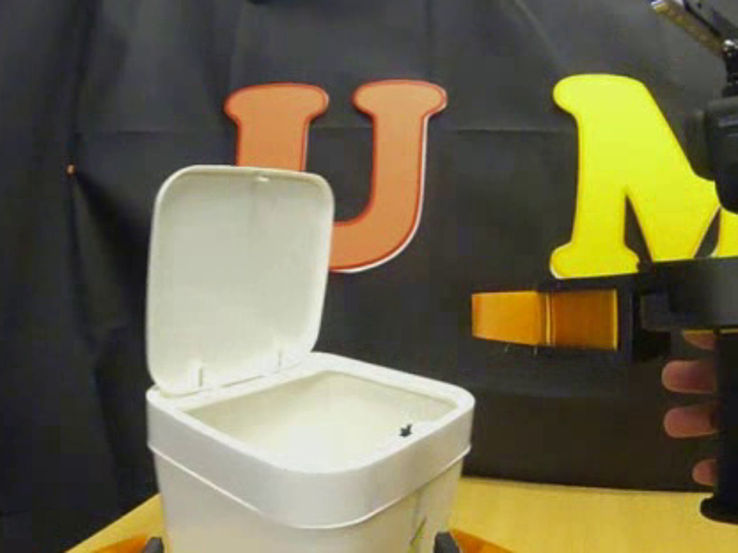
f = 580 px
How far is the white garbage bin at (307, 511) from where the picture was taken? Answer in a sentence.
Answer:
It's about 28.6 centimeters away.
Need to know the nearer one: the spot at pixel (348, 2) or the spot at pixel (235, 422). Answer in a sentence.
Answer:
The closer one is the spot at pixel (235, 422).
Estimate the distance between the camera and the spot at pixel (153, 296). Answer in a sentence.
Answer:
I'd say 36.5 centimeters.
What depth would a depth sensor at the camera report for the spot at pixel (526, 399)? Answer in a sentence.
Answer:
It's 70.2 centimeters away.
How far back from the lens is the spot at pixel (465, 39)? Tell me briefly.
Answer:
About 68.7 centimeters from the camera.
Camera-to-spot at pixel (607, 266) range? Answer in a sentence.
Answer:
That's 65.9 centimeters.
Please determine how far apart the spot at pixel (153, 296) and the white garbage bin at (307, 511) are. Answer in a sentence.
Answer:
I get 19.2 centimeters.
